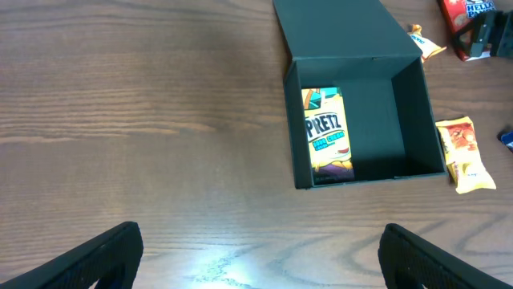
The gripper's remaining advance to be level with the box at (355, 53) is 33.1 cm.
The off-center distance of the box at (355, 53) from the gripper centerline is 14.2 cm right.
